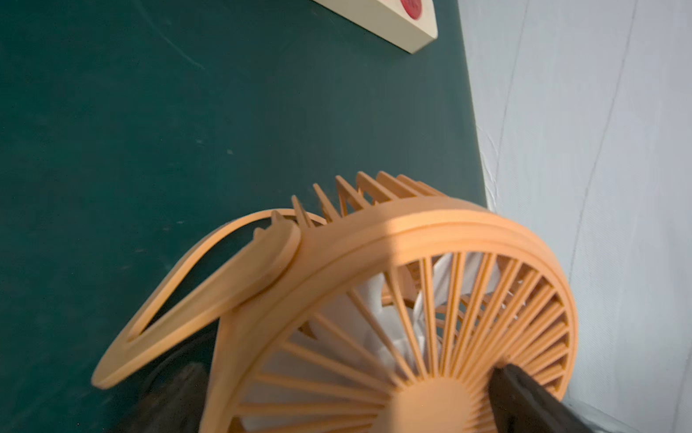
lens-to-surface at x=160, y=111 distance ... 0.141 metres
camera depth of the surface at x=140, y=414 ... 0.070 metres
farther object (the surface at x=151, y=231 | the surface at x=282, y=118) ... the surface at x=282, y=118
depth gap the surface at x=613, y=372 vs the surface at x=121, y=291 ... 0.234 metres
